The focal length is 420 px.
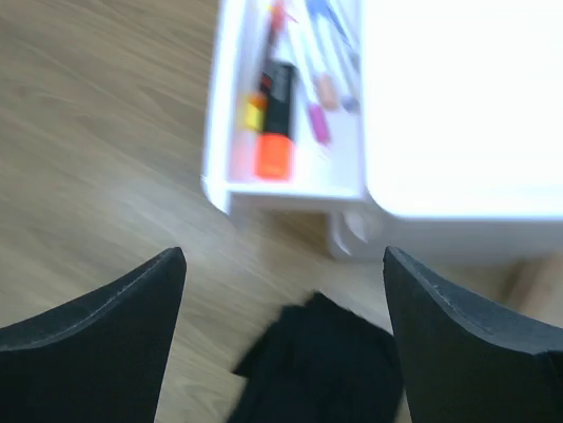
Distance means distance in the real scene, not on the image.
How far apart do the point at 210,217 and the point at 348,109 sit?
231mm

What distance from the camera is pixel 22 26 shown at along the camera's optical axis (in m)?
0.574

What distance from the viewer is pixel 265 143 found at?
0.335 meters

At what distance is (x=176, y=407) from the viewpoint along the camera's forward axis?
459 mm

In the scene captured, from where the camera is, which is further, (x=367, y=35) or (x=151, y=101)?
(x=151, y=101)

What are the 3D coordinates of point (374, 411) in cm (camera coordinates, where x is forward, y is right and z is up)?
(40.9, 9.3, -19.9)

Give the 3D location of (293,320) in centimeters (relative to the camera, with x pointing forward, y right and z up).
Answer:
(42.2, 1.2, -11.0)

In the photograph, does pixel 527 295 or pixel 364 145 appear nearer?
pixel 364 145

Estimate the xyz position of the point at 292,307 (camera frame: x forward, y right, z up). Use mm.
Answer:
(429, 12, -99)

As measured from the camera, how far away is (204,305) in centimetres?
48.3

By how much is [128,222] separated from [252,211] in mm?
151

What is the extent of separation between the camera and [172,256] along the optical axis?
0.456 ft

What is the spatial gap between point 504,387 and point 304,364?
0.368 m

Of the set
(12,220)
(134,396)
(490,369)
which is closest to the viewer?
(490,369)

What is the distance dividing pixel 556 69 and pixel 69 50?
573mm

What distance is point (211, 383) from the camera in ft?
1.521

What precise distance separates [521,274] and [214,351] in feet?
1.206

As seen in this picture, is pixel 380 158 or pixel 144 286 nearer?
pixel 144 286

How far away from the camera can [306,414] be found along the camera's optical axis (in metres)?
0.421

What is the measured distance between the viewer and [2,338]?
77 millimetres

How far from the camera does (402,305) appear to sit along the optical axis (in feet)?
0.395

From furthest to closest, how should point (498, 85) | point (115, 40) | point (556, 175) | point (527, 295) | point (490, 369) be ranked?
point (115, 40), point (527, 295), point (498, 85), point (556, 175), point (490, 369)

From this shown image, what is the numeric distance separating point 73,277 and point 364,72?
0.410 meters
